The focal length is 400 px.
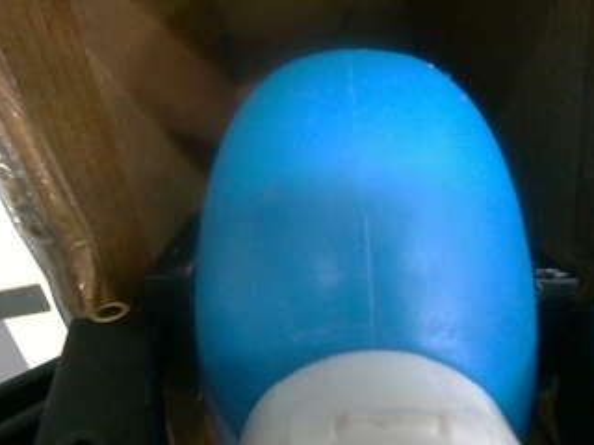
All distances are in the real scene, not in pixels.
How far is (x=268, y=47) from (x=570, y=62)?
0.15 meters

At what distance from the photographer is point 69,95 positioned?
6.8 cm

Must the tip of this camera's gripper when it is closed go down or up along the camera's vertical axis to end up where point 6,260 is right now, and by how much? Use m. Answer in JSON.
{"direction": "down", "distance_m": 0.023}

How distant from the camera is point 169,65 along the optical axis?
0.358 feet

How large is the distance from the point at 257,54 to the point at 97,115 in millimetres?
137

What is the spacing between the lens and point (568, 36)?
76 mm

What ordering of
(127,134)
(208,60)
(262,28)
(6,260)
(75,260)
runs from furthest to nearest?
(6,260)
(262,28)
(208,60)
(127,134)
(75,260)

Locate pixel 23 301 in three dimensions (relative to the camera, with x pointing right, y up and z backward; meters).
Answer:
(-0.191, -0.055, -0.280)

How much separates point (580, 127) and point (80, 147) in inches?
3.63

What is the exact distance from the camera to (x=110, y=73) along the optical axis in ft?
0.27

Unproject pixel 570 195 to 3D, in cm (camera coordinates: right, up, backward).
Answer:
(5.7, 0.6, -8.3)

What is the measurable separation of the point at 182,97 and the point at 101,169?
0.04 m

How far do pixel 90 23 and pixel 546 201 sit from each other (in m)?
0.10

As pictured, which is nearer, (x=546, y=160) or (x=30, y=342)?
(x=546, y=160)

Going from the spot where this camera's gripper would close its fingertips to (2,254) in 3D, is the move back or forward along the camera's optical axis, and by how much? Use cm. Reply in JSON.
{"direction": "forward", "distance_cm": 15.7}

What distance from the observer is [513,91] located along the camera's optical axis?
0.10 meters

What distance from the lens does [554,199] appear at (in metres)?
0.08

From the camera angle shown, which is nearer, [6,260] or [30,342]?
[6,260]

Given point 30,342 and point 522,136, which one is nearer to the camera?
point 522,136

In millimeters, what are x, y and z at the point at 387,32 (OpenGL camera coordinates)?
(43, 91, -190)

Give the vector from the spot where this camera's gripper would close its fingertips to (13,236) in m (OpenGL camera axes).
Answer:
(-0.196, -0.007, -0.151)

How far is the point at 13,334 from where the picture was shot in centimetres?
29.2

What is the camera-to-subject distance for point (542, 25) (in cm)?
8.4

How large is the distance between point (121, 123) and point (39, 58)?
0.02 m

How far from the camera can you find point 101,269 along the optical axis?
0.06 m

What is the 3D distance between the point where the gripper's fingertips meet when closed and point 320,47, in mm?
120

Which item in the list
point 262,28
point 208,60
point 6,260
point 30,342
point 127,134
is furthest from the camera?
point 30,342
